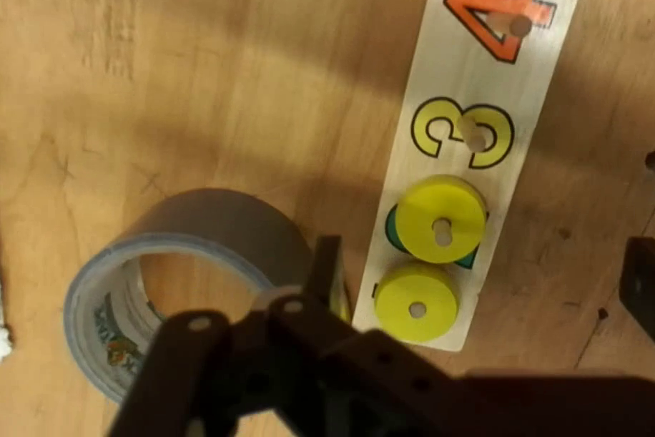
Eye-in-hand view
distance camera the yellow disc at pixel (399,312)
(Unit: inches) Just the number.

9.1

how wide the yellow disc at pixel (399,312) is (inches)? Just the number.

1.5

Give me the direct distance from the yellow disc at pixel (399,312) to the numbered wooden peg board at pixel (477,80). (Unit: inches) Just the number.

4.1

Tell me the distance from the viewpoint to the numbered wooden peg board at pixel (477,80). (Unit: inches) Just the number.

8.4

